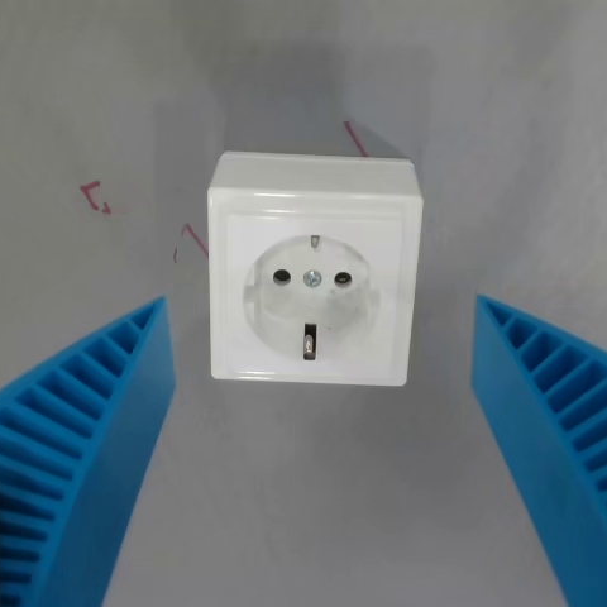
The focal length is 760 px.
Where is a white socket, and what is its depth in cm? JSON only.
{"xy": [312, 234], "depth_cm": 21.2}
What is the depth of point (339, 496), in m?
0.309
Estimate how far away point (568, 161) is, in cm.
25.4
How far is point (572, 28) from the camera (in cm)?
23.7
